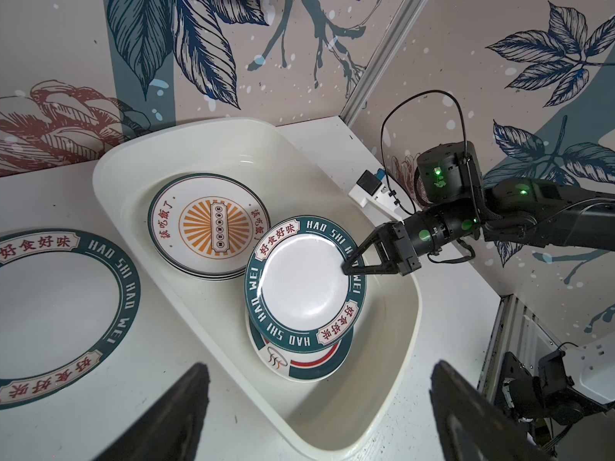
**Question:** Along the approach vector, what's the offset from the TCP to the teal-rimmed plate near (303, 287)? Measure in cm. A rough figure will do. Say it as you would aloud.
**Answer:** twenty-four centimetres

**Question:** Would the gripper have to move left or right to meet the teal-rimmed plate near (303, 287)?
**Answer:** left

